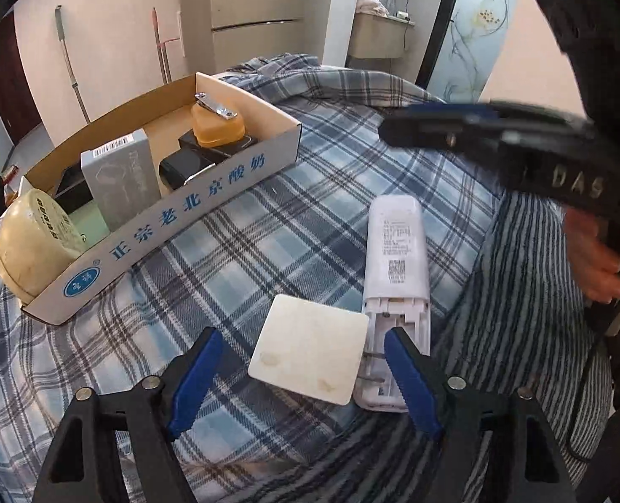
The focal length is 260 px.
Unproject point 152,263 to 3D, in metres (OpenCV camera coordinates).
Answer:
(-0.104, 0.007, 0.148)

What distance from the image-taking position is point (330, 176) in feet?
0.69

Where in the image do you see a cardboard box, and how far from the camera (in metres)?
[203, 196], 0.159 metres

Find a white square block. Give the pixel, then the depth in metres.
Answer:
[311,350], 0.110 metres

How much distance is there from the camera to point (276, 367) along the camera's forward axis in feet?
0.35

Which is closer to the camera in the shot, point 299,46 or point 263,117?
point 263,117

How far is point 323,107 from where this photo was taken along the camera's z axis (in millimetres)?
281

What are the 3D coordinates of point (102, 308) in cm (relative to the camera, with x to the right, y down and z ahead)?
(-13.5, 3.6, 12.6)

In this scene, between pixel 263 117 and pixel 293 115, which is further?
pixel 293 115

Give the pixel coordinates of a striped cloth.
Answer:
(527, 322)

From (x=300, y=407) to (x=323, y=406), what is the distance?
0.01 meters

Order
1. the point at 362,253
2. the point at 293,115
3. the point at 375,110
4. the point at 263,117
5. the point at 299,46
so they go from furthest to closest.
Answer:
1. the point at 299,46
2. the point at 375,110
3. the point at 293,115
4. the point at 263,117
5. the point at 362,253

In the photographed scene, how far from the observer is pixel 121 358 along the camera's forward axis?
0.11 meters

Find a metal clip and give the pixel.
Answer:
[217, 107]

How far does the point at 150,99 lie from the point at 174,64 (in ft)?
4.62

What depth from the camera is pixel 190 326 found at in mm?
132

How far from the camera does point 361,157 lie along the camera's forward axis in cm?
23.2

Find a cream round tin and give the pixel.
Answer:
(30, 242)

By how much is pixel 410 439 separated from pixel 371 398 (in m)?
0.03

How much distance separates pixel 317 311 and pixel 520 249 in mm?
168

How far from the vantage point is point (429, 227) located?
0.19 metres

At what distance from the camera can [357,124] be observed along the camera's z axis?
0.27 meters

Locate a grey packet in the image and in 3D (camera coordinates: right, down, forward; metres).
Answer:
(121, 179), at (-0.118, -0.047, 0.127)
